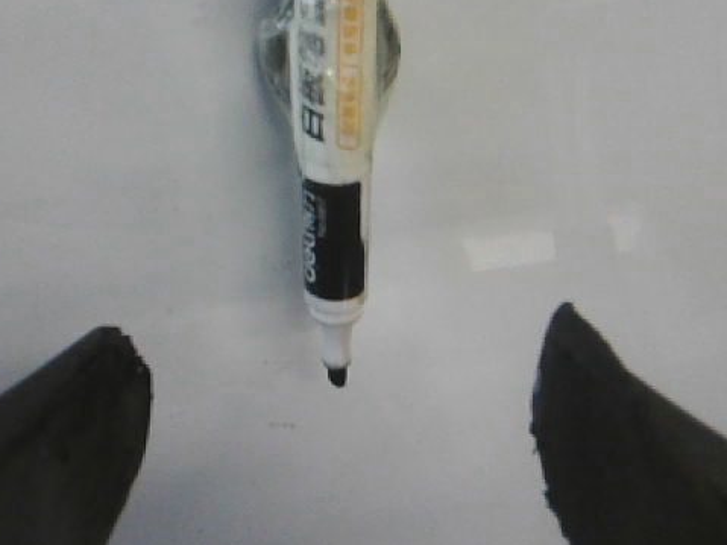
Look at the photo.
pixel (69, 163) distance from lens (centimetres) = 17.2
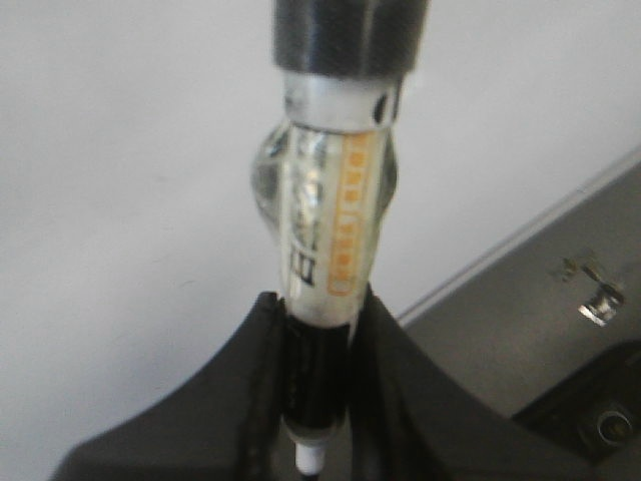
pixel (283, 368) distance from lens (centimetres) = 10.4
